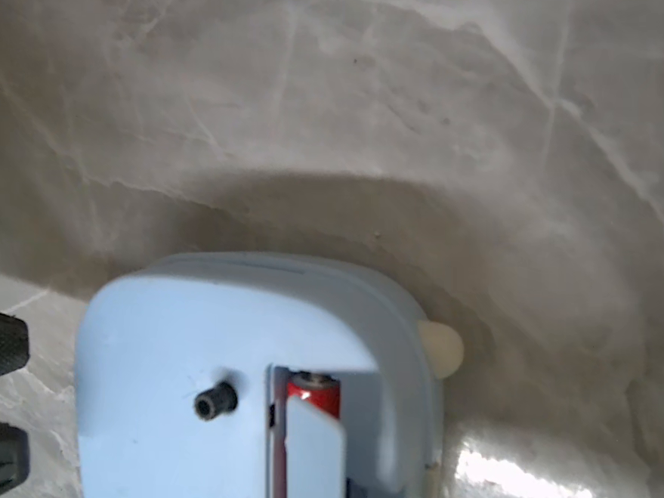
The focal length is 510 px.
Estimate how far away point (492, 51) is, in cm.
11.6
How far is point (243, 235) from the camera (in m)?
0.150
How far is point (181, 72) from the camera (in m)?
0.148
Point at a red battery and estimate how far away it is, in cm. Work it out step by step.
Location: (310, 386)
Edges: (289, 378), (340, 400)
Size in pixels = sqrt((340 - 289)^2 + (400 - 378)^2) = 56 px
True size ≈ 1.1 cm
Distance from the camera = focal length * true size / size in pixels = 510 * 1.1 / 56 = 10.0 cm
